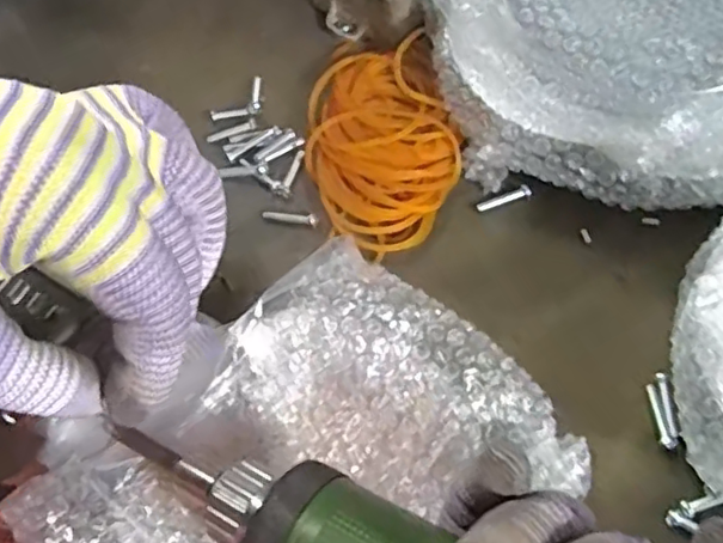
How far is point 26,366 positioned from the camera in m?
0.198

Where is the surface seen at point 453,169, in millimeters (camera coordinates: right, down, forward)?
(39, -43, 302)

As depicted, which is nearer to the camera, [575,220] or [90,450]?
[90,450]

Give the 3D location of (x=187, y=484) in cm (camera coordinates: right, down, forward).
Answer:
(-5.2, 6.3, 21.4)

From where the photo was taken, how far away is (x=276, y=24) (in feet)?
1.144

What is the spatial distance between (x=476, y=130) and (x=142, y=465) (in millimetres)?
175

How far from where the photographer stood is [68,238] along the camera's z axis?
0.176 m

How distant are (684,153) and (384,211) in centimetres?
11.3

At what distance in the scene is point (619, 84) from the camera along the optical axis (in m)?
0.255

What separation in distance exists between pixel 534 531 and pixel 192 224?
13.6 cm

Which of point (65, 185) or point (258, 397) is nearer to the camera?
point (65, 185)

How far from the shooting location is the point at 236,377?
0.242m

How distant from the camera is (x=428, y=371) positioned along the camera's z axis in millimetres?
243

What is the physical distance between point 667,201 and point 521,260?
5.8 centimetres

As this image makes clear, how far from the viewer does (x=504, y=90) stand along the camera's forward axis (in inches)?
10.89

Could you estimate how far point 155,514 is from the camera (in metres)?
0.222

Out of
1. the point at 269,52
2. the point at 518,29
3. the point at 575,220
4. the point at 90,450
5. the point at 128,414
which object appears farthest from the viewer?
the point at 269,52

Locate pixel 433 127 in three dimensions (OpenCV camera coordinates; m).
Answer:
(0.030, -0.060, 0.301)

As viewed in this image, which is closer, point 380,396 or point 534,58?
point 380,396

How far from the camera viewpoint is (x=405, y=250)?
288 millimetres

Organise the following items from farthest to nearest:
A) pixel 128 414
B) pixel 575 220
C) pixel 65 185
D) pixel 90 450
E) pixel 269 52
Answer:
pixel 269 52, pixel 575 220, pixel 90 450, pixel 128 414, pixel 65 185

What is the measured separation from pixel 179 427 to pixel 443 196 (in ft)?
0.448

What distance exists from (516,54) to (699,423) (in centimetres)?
14.4
